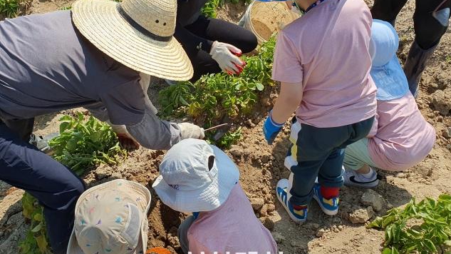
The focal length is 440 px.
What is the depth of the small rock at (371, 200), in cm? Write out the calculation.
Endpoints: (362, 194), (384, 206)
True size ≈ 16.8 cm
Apparent size = √((384 − 362)² + (206 − 194)²) = 25 px
Depth = focal length × true size / apparent size = 440 × 16.8 / 25 = 295.7 cm
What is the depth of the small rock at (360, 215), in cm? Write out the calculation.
Endpoints: (348, 220), (372, 208)
True size ≈ 17.0 cm
Apparent size = √((372 − 348)² + (220 − 208)²) = 27 px
Depth = focal length × true size / apparent size = 440 × 17.0 / 27 = 277.0 cm
